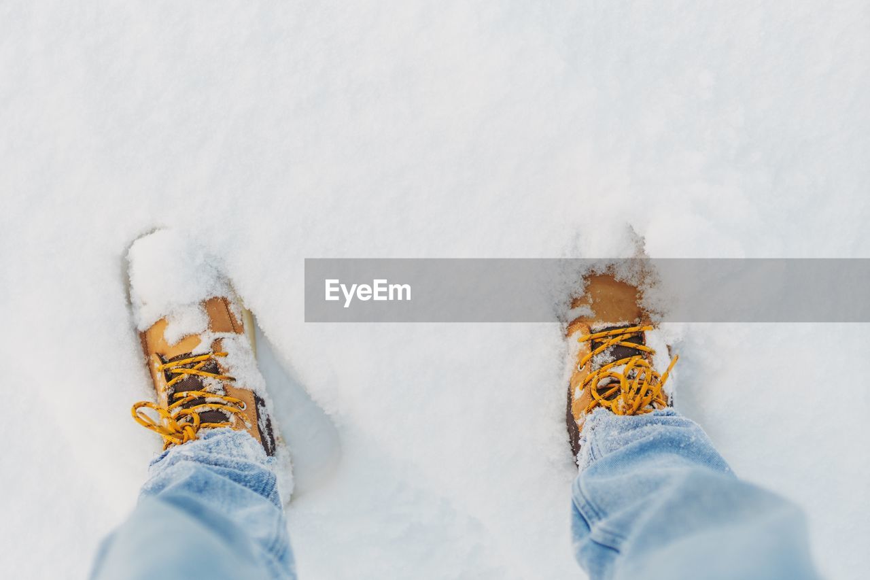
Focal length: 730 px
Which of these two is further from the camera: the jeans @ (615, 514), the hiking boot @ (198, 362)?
The hiking boot.

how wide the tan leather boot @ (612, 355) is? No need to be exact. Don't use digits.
Ten centimetres.

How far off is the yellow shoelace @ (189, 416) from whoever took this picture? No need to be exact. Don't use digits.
Seventy centimetres.

